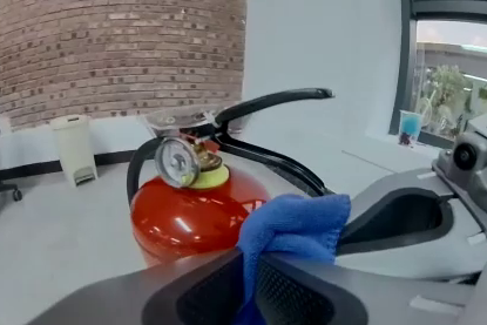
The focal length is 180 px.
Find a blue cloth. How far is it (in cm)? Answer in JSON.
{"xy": [303, 228], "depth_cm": 10.0}
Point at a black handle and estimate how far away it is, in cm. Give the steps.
Location: (243, 109)
Edge pixels: (215, 117), (326, 89)
Apparent size = √((326 - 215)² + (117 - 89)²) = 114 px
True size ≈ 7.0 cm
Distance = focal length · true size / apparent size = 180 · 7.0 / 114 = 11.1 cm
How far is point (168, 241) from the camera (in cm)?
10.6
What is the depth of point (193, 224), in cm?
10.9
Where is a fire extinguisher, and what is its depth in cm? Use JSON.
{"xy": [194, 207], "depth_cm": 11.5}
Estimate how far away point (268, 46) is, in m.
1.113
